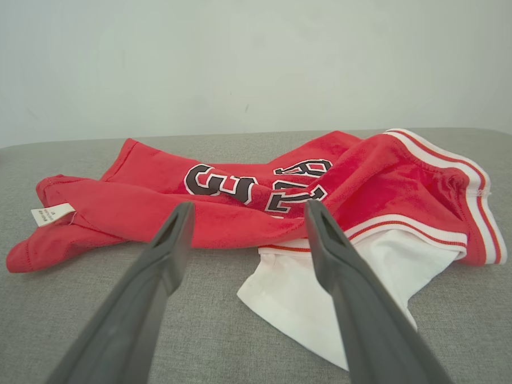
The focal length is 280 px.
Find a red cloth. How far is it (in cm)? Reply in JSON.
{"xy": [390, 182], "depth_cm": 22.1}
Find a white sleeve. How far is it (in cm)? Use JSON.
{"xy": [282, 292], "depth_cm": 20.5}
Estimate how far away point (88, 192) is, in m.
0.278
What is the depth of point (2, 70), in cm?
66.4
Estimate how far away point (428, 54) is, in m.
0.531
